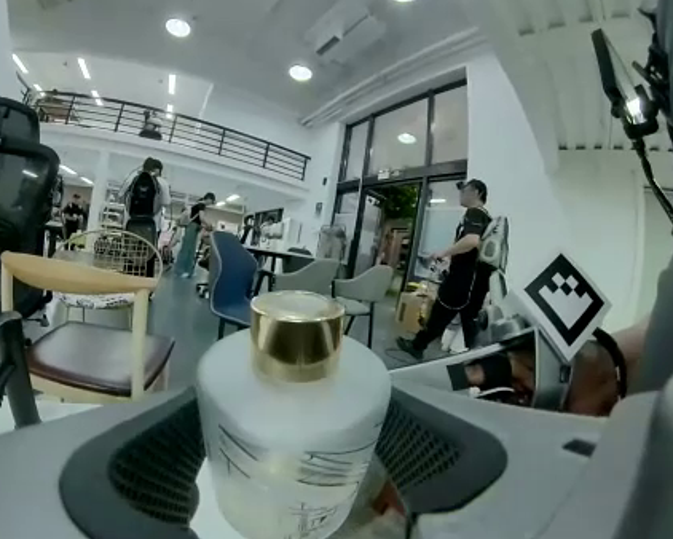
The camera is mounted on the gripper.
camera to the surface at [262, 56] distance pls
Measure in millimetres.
4412 mm

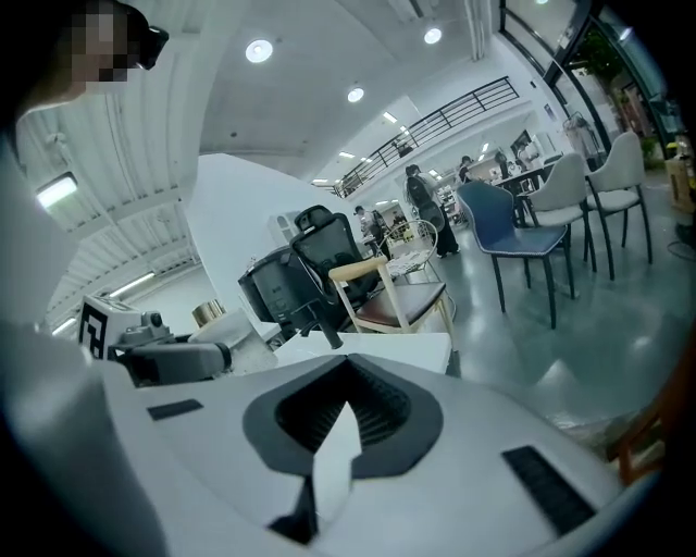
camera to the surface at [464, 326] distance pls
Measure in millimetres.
907 mm

